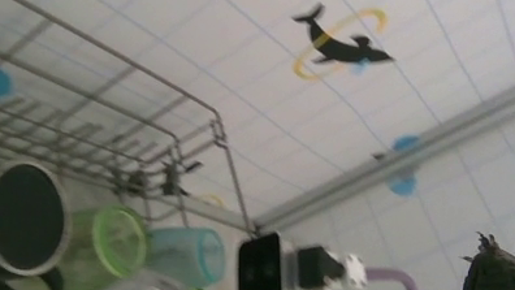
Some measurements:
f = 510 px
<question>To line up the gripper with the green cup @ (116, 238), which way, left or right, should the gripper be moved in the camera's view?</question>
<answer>Left</answer>
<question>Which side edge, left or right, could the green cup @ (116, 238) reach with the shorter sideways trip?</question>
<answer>Left</answer>
